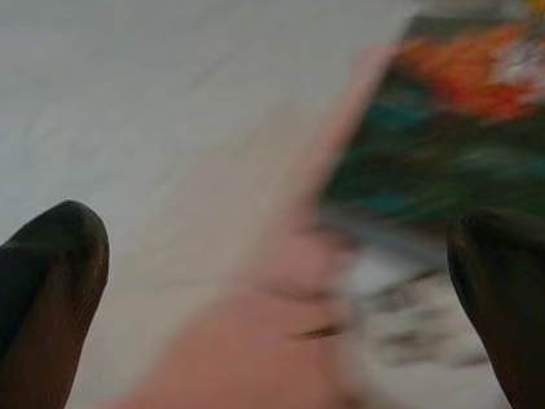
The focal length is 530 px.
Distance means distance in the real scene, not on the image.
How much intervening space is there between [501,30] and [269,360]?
0.232m

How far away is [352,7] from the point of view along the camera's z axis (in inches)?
34.31

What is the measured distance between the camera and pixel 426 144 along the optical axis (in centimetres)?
22.0

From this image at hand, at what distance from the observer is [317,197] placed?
20.3 centimetres

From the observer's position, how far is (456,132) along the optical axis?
0.226 meters

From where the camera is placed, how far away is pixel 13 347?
6.0 cm

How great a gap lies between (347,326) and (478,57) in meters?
0.176

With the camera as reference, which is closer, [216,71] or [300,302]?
[300,302]

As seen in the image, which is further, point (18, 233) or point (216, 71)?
point (216, 71)

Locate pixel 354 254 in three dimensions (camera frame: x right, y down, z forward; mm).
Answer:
(27, 17, 185)

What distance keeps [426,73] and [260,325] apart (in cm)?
16.1

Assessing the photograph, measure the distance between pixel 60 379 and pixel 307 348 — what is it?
0.100 meters

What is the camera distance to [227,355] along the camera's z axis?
0.559ft

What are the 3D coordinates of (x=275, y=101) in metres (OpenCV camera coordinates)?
(0.001, -0.103, 0.529)

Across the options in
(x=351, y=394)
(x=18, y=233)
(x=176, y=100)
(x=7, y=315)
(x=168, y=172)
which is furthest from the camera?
(x=176, y=100)

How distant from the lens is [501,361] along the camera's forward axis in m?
0.090

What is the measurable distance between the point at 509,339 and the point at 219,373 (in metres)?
0.102

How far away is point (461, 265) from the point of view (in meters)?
0.102

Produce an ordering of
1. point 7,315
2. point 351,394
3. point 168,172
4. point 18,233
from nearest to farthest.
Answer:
point 7,315, point 18,233, point 351,394, point 168,172

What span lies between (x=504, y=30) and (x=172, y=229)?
22.9cm

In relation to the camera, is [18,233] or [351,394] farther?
[351,394]

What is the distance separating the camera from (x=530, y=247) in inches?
3.21

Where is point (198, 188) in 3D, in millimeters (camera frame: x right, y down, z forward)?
(-55, -12, 387)
